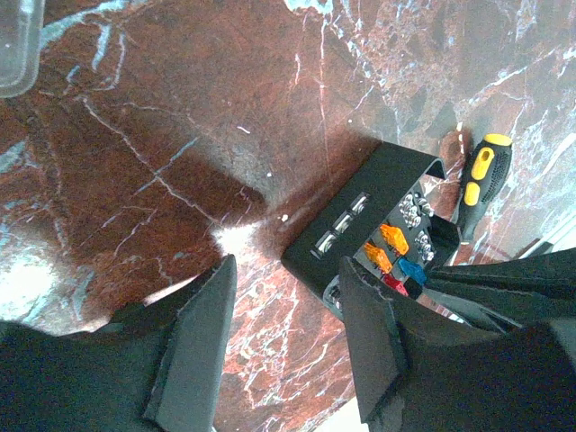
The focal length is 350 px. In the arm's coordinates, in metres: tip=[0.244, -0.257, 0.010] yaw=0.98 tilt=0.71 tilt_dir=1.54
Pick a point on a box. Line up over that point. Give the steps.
Box: pixel (378, 180)
Going straight down, the gripper lands at: (255, 242)
Offset right in the picture ~ 0.062 m
Offset up in the picture ~ 0.020 m
Picture right, in the arm's axes = (cos(yaw), sin(yaw)) = (cos(0.98), sin(0.98)) = (0.557, 0.830)
Picture up, in the arm's axes = (-sin(yaw), cos(yaw)) = (-0.830, 0.557)
Move = offset right * picture right + offset up * picture up = 0.062 * (0.557, 0.830) + 0.020 * (-0.830, 0.557) = (0.018, 0.063) m
New position = tip + move = (0.244, -0.257) + (0.018, 0.063) = (0.262, -0.194) m
Distance to move = sqrt(0.018**2 + 0.063**2) = 0.066 m
Lined up already (within 0.02 m)? 0.066 >= 0.02, so no
